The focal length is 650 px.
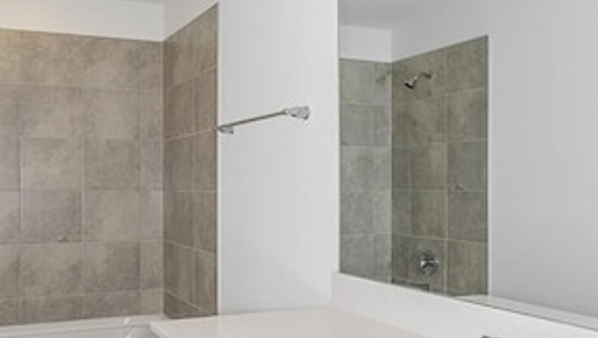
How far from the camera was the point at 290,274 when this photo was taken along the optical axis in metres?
2.36

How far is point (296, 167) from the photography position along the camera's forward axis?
2334 mm

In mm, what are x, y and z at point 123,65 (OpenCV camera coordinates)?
(-1019, -596, 3701)

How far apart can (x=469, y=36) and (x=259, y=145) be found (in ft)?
3.75

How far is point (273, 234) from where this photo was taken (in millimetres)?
2489

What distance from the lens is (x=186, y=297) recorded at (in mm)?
3406

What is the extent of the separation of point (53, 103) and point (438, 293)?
257cm

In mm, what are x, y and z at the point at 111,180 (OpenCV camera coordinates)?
(-1079, 66, 3634)

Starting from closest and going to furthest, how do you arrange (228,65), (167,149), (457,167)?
(457,167)
(228,65)
(167,149)

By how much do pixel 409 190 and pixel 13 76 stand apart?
8.06 feet

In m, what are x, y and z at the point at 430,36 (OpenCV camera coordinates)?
(0.34, -0.35, 1.77)

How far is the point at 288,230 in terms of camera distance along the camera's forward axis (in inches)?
93.7

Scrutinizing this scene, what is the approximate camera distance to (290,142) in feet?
7.79

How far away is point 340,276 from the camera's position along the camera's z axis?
2.06m

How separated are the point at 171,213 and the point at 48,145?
78 cm

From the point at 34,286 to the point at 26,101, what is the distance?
1.01 m

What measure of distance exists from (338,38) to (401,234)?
0.65 m

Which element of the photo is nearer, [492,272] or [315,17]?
[492,272]

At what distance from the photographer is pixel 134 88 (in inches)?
147

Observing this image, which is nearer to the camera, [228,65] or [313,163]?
[313,163]

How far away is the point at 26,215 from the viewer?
3396 millimetres

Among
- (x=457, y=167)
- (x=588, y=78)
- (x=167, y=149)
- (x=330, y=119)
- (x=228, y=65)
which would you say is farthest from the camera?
(x=167, y=149)

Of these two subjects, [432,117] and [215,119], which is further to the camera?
[215,119]
